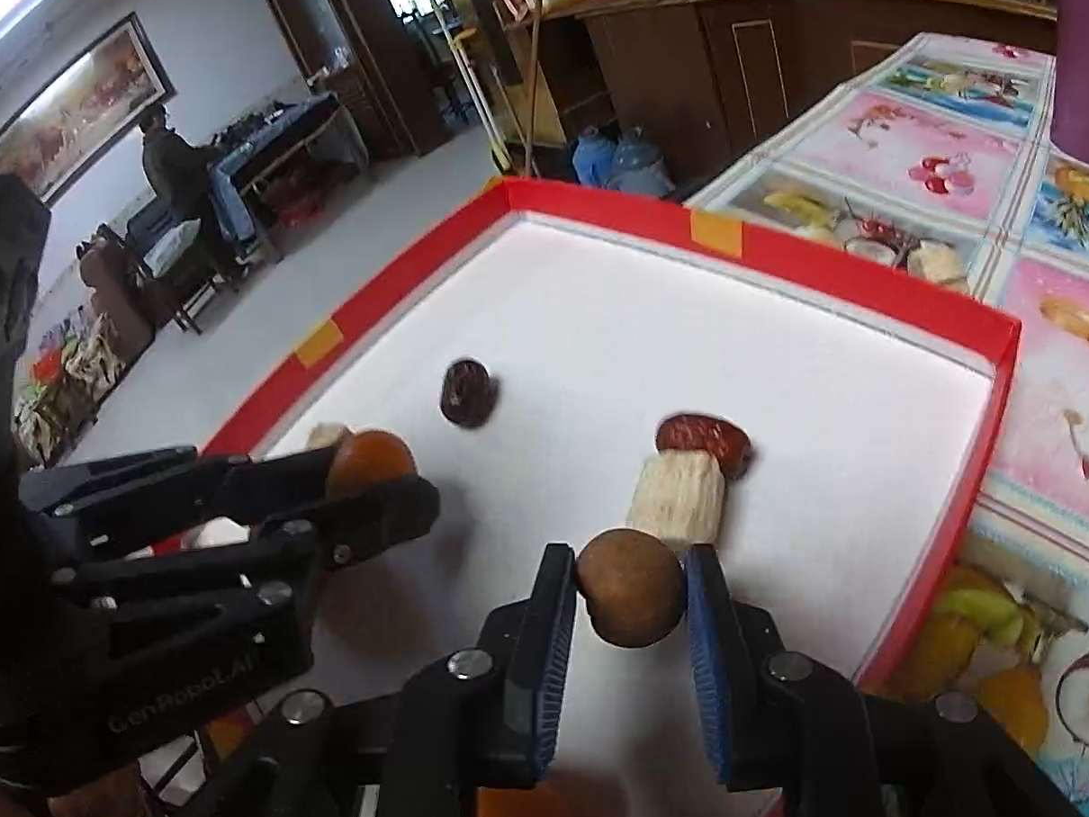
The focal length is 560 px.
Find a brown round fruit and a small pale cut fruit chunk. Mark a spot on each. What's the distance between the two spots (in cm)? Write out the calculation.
Brown round fruit: pixel (629, 575), depth: about 10.9 cm
Small pale cut fruit chunk: pixel (679, 494), depth: about 14.2 cm
Difference across the image: about 1.8 cm
Depth difference = 14.2 - 10.9 = 3.3 cm
Straight-line distance = sqrt(difference across the image^2 + depth difference^2) = sqrt(1.8^2 + 3.3^2) = 3.8 cm
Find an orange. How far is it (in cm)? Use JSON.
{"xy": [369, 457], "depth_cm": 14.9}
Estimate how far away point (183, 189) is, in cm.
215.9
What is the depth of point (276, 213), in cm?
306.7
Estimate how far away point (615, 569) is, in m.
0.109
